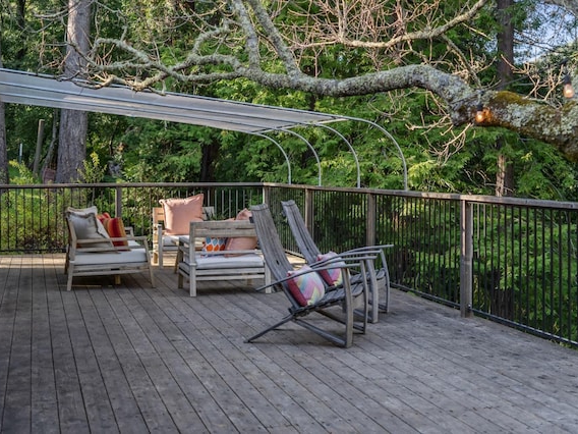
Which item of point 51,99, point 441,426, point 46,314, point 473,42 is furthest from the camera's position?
point 473,42

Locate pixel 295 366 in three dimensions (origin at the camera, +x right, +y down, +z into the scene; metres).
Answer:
(0.04, 0.94, 4.83)

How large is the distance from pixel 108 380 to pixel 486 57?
12.5 metres

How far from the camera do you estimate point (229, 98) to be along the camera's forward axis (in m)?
16.8

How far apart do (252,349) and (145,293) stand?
112 inches

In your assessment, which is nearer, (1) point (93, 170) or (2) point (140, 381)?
(2) point (140, 381)

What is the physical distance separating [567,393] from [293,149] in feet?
39.9

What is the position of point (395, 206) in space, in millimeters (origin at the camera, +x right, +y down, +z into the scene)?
(1141, -115, 8221)

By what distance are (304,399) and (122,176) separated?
56.8 feet

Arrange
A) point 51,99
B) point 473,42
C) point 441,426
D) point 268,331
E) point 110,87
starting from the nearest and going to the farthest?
point 441,426
point 268,331
point 110,87
point 51,99
point 473,42

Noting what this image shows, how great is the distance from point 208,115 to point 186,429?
7160 mm

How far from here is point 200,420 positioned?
148 inches

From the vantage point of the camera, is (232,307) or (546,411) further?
(232,307)

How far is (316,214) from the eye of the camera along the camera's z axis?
10.1 m

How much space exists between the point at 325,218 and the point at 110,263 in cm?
288

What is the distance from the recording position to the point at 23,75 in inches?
301

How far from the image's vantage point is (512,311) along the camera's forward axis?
5.96 metres

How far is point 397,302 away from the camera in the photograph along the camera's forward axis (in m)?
7.32

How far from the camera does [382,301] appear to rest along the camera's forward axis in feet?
24.0

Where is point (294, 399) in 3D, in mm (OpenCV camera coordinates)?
(30, 973, 4090)

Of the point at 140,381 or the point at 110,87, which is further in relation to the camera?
the point at 110,87

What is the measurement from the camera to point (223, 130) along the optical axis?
55.0 feet

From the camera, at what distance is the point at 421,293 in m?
7.45
